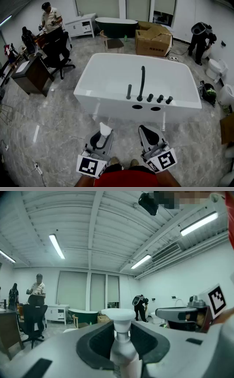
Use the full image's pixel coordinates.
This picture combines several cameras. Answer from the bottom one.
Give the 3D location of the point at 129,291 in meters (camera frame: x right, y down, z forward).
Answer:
(0.782, 0.427, 4.223)

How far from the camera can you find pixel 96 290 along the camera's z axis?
3.658 metres

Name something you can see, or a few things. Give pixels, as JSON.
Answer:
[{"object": "white pump bottle", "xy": [123, 348]}]

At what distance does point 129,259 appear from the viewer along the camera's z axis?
2952 millimetres

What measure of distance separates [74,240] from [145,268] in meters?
3.792

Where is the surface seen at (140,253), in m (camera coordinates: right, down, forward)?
(0.897, -1.222, 2.358)

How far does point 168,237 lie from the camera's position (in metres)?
1.567

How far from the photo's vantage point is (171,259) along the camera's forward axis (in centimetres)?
213.7

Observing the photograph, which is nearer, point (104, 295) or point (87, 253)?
point (87, 253)

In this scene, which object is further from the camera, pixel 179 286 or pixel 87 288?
pixel 87 288

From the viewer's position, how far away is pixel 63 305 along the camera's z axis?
261.3 centimetres

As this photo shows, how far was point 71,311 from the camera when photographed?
89.79 inches

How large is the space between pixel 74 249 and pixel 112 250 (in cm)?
157.2

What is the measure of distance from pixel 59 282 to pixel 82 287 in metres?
1.336

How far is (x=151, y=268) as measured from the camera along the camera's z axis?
3.142 metres

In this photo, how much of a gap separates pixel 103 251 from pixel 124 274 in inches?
87.97

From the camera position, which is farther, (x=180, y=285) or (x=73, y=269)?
(x=73, y=269)

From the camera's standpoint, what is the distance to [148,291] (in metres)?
3.788
